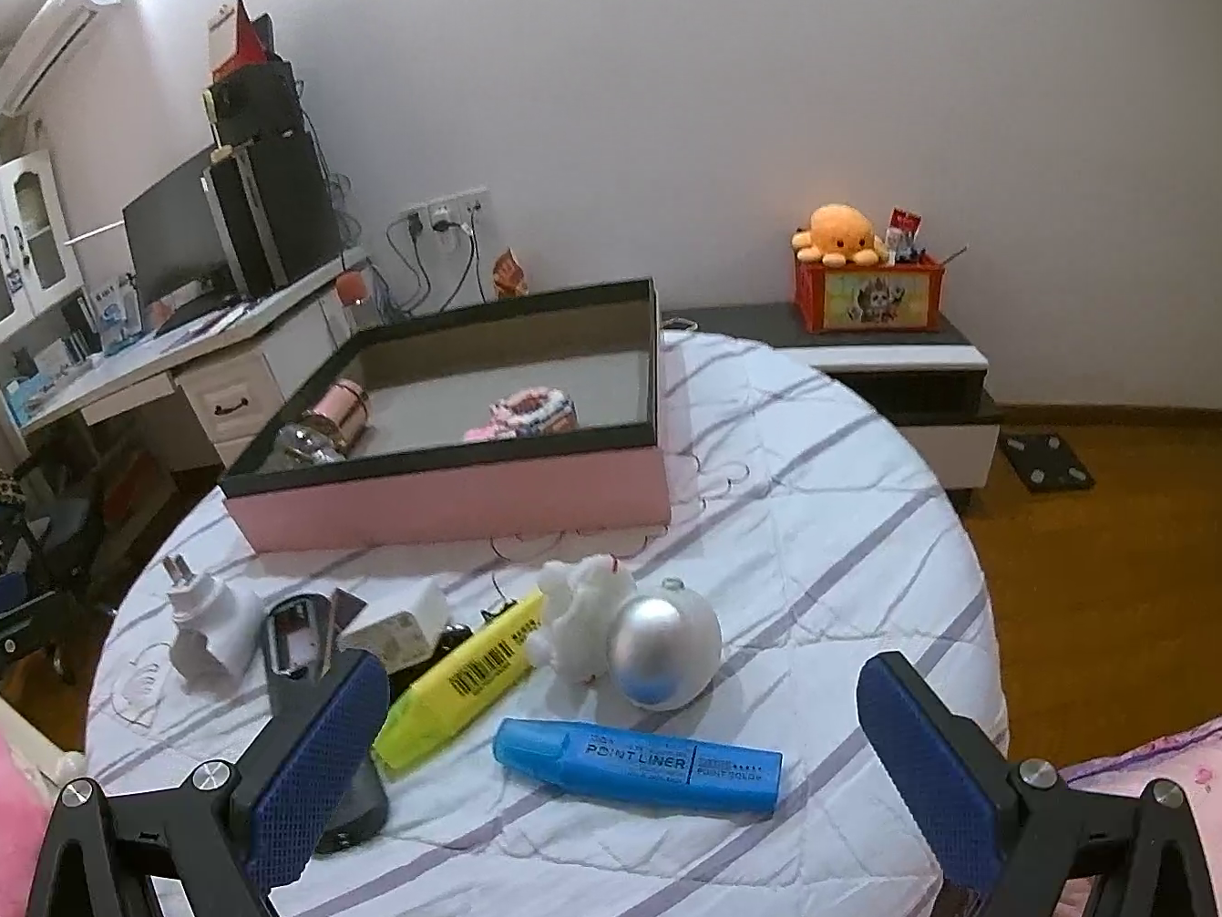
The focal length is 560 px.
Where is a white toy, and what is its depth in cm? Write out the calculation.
Location: (586, 594)
Opposite edges: (556, 672), (596, 555)
Size in pixels = sqrt((596 - 556)**2 + (672 - 555)**2) = 124 px
Actual size ~ 4.6 cm
Distance = focal length * actual size / size in pixels = 560 * 4.6 / 124 = 20.8 cm
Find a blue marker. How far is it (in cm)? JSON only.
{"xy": [581, 758], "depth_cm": 17.9}
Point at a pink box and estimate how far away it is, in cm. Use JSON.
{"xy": [409, 483], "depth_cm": 28.2}
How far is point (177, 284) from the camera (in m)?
1.22
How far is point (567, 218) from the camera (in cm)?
125.9
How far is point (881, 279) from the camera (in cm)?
106.0
